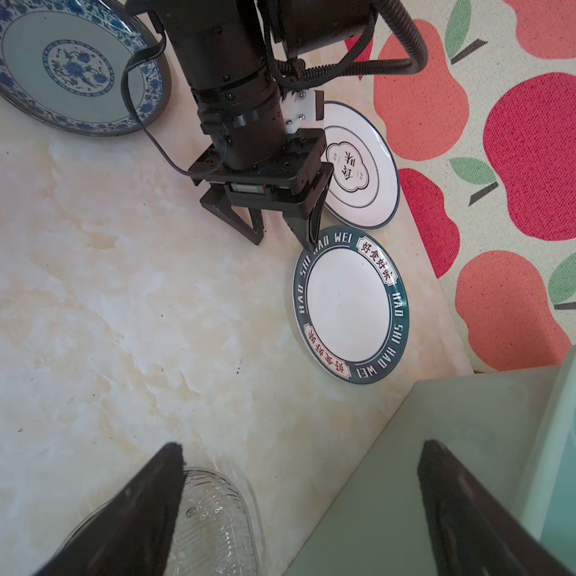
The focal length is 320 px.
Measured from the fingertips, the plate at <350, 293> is 32.7 cm away.
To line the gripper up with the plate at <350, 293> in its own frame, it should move 6.6 cm to the right and 11.8 cm down.
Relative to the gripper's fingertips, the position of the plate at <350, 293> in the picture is higher.
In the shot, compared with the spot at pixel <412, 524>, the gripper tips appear higher.
